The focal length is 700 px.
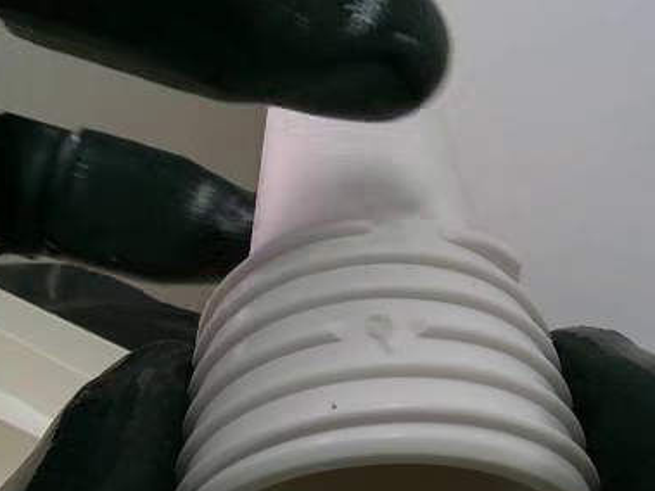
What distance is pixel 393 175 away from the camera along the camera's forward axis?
105 millimetres

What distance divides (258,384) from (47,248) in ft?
0.247

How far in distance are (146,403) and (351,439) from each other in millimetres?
25

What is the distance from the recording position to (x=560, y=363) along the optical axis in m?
0.084

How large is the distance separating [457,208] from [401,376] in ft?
0.138

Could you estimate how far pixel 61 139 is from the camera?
131 millimetres

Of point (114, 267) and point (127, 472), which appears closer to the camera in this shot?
point (127, 472)

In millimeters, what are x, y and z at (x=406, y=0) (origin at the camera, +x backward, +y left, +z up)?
(-73, -8, 25)

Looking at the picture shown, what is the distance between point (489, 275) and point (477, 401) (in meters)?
0.018

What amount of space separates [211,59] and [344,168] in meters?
0.042

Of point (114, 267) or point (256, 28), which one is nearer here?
point (256, 28)

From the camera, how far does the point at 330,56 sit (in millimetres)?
69

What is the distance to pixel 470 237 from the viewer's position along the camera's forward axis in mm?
83

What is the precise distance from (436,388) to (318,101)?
3.2 centimetres

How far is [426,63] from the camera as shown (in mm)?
75

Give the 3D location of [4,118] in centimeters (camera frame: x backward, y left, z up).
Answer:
(-12.8, 5.9, 2.3)

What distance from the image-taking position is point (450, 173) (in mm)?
114

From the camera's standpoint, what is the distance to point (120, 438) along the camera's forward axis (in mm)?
67

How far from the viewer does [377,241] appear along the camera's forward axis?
0.081 meters

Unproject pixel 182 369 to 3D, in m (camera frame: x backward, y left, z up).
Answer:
(-0.084, 0.018, -0.015)
